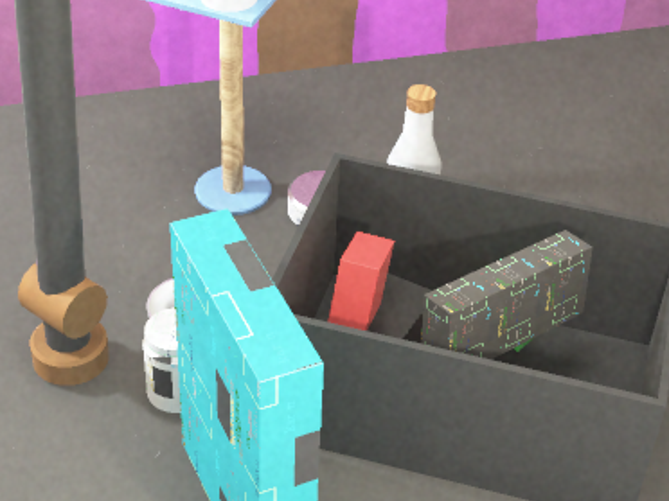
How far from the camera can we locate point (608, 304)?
55.67 inches

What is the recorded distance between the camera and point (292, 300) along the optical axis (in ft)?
4.316

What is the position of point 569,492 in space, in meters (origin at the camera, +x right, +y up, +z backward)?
(0.225, -0.233, -1.246)

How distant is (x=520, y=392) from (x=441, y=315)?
0.339 feet

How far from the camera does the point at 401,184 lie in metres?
1.391

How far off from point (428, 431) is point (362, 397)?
0.072 meters

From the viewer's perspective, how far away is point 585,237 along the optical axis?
1.366 meters

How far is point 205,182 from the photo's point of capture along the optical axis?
1.614 meters

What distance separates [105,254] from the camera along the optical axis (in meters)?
1.519

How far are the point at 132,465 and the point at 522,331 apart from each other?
406mm

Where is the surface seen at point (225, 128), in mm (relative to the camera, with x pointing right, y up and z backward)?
(-127, 143, -1538)

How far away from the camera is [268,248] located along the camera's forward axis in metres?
1.537

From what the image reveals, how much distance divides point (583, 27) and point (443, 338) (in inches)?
33.38

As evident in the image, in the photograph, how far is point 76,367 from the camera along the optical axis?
1342 mm
